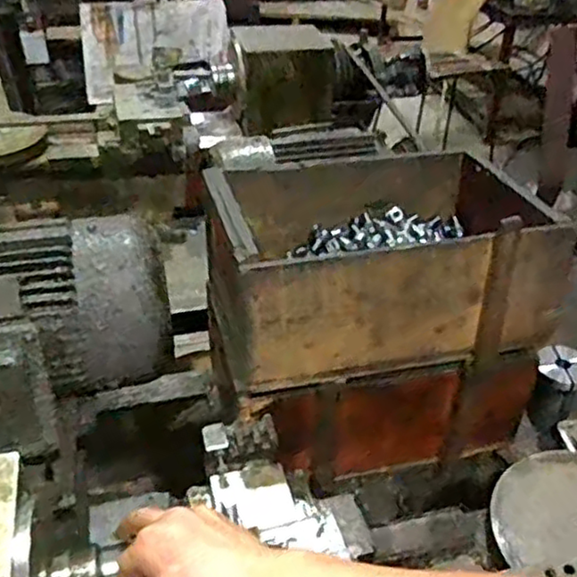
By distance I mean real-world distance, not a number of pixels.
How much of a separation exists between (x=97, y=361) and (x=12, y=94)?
1.943 meters

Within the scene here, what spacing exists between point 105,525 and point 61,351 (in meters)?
0.538

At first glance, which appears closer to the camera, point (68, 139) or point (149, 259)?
point (149, 259)

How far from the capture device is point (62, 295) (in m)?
0.702

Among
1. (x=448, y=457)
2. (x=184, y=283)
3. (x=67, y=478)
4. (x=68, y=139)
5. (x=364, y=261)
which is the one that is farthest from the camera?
(x=68, y=139)

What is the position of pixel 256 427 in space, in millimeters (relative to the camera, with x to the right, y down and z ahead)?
(-31, 134, 660)

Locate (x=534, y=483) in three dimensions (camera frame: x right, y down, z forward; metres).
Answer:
(0.242, 0.192, 0.660)

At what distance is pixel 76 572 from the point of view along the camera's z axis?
1.485 feet

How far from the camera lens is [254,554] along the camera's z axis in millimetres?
399

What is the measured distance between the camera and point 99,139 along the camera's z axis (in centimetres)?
135.1

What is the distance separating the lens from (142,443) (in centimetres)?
152.7

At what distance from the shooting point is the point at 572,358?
896 mm

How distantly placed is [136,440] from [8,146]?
66.6cm

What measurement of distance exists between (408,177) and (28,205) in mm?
813

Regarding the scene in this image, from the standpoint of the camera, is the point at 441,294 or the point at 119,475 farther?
the point at 119,475

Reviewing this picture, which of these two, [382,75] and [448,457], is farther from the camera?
[382,75]

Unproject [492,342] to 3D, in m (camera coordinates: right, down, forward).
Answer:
(0.226, 0.059, 0.747)

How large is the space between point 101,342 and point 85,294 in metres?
0.051

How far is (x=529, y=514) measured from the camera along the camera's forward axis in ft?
2.056

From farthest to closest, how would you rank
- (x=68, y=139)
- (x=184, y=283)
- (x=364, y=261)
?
(x=68, y=139) → (x=184, y=283) → (x=364, y=261)

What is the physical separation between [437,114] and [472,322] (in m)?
1.943

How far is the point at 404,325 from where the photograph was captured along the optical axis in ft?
2.306

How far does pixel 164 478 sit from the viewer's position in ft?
5.034
